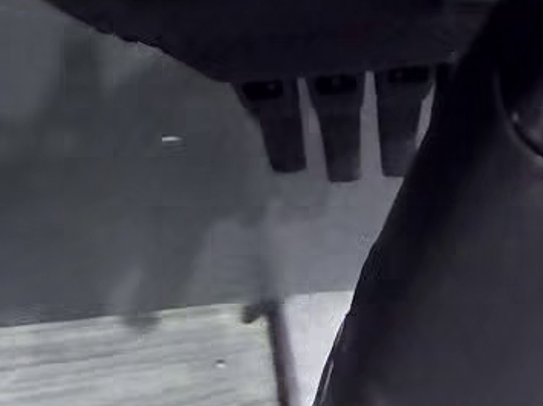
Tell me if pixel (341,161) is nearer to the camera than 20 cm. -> yes
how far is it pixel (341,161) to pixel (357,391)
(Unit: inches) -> about 3.0 in
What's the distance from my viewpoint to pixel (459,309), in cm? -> about 6.3 cm
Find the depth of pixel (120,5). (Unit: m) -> about 0.068 m
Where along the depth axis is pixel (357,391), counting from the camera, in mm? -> about 81 mm
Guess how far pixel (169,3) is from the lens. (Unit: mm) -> about 66 mm
